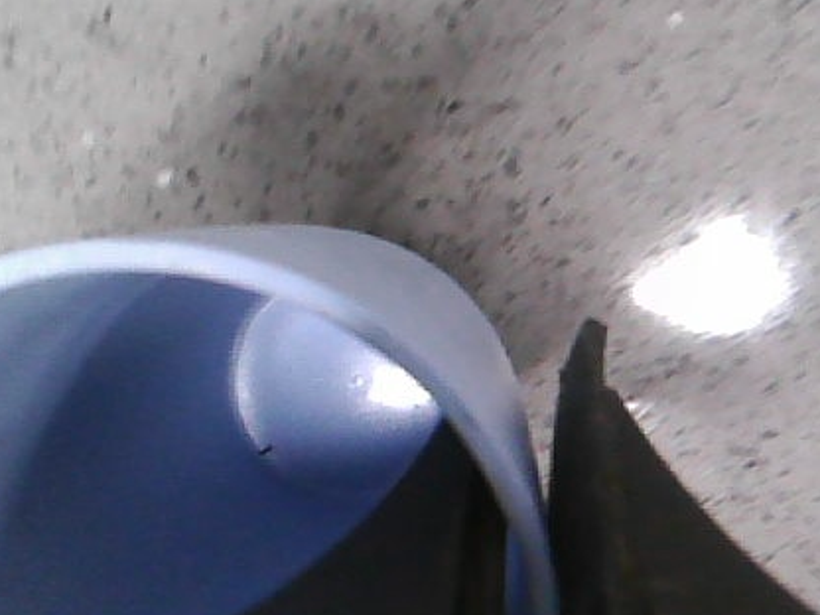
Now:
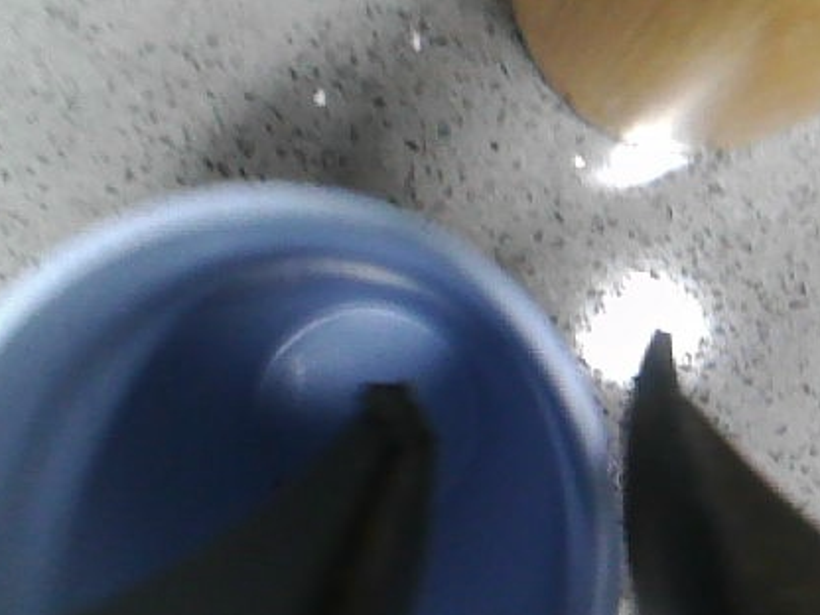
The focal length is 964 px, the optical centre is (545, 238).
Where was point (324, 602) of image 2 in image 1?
on the gripper
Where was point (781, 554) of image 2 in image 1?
on the gripper
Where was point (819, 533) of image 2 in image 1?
on the gripper
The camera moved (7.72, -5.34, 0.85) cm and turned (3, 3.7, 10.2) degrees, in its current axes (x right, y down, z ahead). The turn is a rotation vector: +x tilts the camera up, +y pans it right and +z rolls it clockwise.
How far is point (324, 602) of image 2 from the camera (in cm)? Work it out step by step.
In image 1: it moves with the camera, so can't triangulate
Depth ≈ 7.7 cm
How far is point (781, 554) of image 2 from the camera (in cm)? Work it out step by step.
In image 1: it moves with the camera, so can't triangulate
Depth ≈ 8.1 cm
